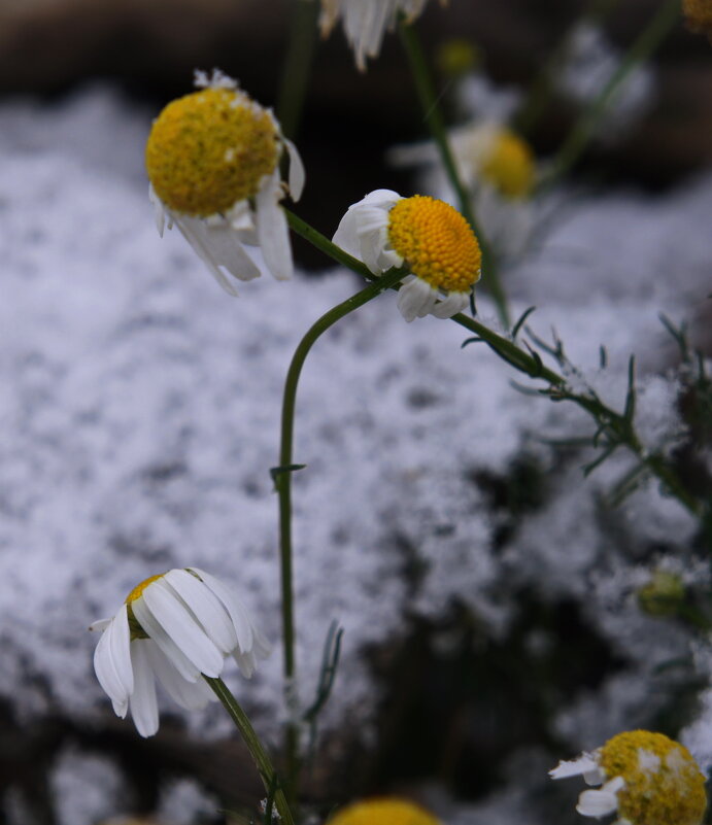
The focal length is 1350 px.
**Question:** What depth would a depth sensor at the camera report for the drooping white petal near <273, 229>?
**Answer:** 12.4 cm

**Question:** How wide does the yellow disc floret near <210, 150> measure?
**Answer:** 1.3 cm

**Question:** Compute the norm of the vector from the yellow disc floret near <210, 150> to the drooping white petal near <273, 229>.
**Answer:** 0.9 cm

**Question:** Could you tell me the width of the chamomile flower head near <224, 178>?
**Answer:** 1.4 cm

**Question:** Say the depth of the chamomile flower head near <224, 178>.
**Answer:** 12.3 cm

